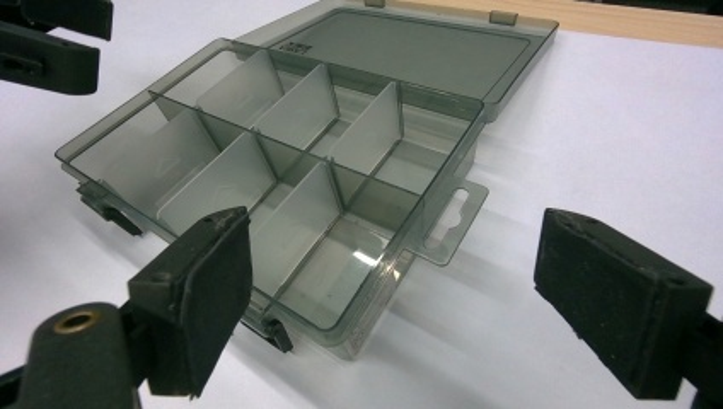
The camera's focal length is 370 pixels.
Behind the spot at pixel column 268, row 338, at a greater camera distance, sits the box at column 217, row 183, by 3 cm.
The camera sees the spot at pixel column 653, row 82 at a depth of 22 cm.
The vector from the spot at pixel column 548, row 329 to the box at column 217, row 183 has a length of 16 cm.
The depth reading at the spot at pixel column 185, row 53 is 34 cm.
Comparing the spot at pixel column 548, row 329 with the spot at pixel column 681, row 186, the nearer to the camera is the spot at pixel column 548, row 329.
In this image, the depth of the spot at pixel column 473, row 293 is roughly 16 cm.
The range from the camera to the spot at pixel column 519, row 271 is 17 cm.
